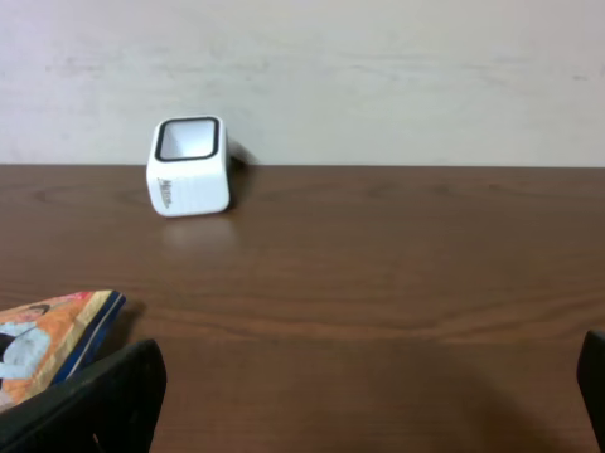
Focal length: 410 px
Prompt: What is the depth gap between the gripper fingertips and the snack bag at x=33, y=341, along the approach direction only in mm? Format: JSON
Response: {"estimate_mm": 123}

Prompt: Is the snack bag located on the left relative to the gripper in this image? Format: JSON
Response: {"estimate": true}

